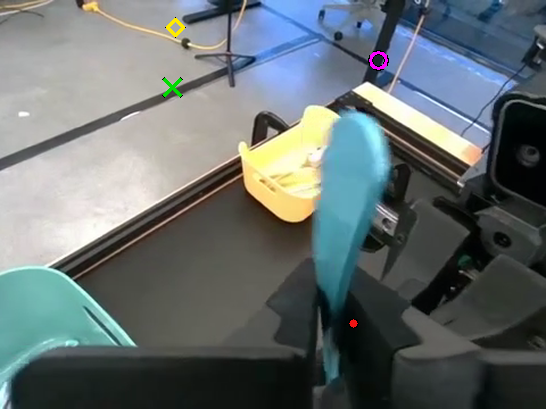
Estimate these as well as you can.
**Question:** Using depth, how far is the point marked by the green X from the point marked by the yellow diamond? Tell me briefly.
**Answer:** Straight line: 0.73 m.

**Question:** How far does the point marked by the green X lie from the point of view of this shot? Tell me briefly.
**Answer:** Approximately 2.13 m.

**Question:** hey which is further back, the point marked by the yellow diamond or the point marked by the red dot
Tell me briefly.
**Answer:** The point marked by the yellow diamond, by depth.

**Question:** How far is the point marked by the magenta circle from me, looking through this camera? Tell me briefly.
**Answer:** Close to 2.27 m.

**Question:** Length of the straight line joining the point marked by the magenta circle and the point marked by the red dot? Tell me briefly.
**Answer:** ~2.47 m

